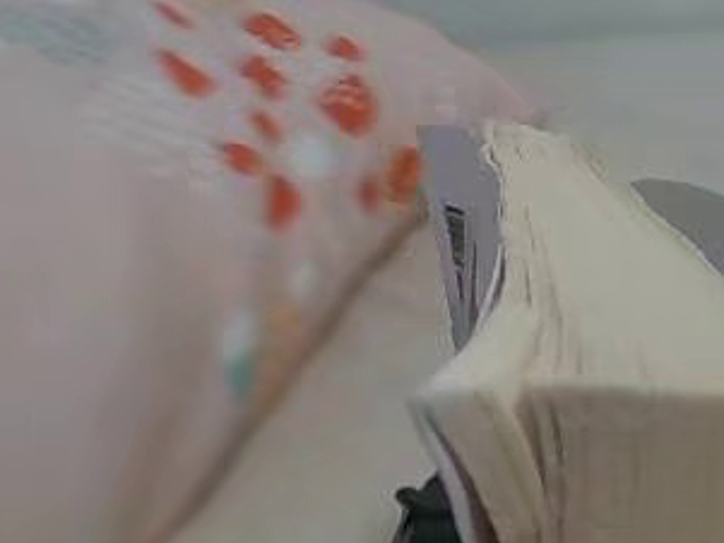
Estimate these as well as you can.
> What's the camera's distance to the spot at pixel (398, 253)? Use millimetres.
565
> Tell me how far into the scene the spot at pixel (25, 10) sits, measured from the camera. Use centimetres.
48.5
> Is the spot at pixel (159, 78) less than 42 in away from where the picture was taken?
yes
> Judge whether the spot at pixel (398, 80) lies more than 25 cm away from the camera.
yes
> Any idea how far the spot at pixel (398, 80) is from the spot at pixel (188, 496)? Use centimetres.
28.9
